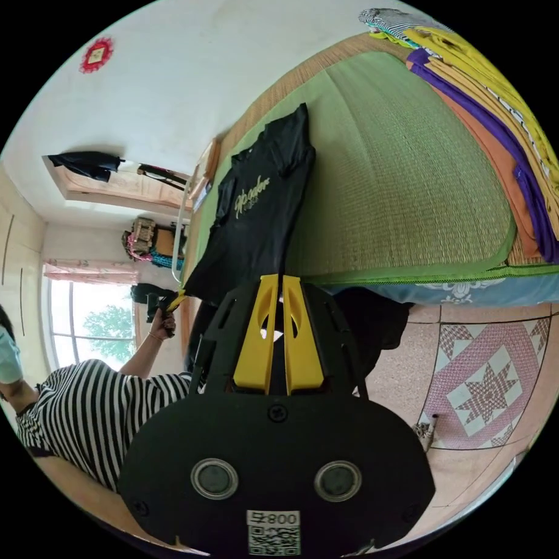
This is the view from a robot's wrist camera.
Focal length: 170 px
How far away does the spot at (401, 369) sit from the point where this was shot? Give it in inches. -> Roughly 23.8 inches.
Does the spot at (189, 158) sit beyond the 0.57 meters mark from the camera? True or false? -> True.
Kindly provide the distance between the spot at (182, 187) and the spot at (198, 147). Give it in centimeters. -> Roughly 58.0 centimeters.
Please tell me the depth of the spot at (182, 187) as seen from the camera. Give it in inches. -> Roughly 56.7 inches.
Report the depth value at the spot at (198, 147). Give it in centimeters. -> Roughly 99.2 centimeters.
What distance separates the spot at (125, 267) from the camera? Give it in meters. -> Roughly 2.499 meters.
